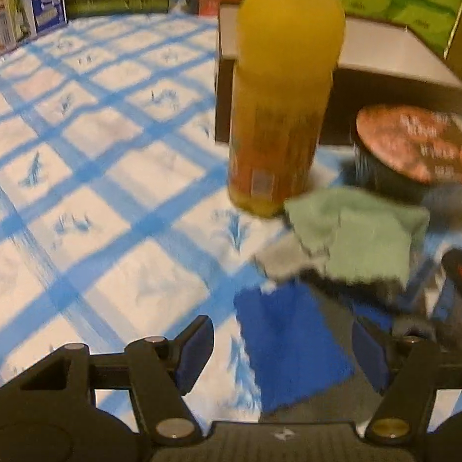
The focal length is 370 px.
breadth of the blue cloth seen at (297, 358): 6.8 cm
